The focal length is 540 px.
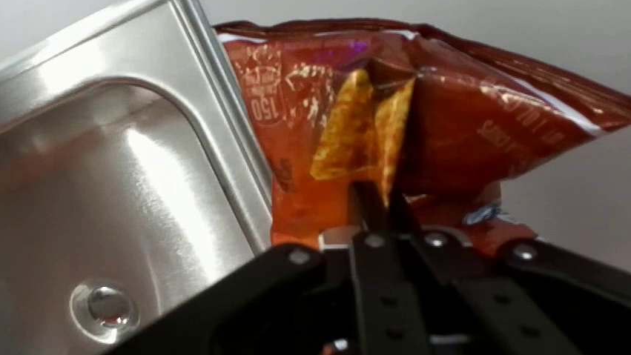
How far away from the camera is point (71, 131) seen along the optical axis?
37.0 centimetres

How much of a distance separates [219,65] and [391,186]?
0.559 ft

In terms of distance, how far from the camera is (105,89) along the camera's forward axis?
315mm

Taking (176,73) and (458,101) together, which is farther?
(176,73)

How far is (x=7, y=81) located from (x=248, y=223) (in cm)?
16.7

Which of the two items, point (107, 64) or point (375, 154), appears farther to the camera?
point (107, 64)

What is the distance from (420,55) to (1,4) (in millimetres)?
262

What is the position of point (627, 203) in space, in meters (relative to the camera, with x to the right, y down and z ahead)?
(0.164, 0.013, 0.300)

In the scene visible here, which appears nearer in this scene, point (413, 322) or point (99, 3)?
point (413, 322)

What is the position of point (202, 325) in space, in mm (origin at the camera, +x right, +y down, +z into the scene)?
(-20, 27, 97)

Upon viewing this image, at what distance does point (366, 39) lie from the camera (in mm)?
154

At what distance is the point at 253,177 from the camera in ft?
1.035

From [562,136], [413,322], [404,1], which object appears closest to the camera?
[413,322]

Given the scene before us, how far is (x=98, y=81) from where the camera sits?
11.98 inches

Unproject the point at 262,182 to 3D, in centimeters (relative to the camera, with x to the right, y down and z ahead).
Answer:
(-3.2, 0.3, 31.5)

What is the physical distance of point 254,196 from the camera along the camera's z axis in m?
0.320

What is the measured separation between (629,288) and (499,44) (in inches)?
7.63

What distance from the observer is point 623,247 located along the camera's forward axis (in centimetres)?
30.6

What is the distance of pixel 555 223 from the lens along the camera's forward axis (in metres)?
0.306

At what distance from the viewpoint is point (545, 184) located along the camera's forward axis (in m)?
0.302

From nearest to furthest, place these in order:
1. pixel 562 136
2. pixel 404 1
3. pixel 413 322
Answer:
pixel 413 322
pixel 562 136
pixel 404 1

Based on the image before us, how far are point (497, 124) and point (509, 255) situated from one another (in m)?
0.039

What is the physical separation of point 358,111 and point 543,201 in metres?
0.192
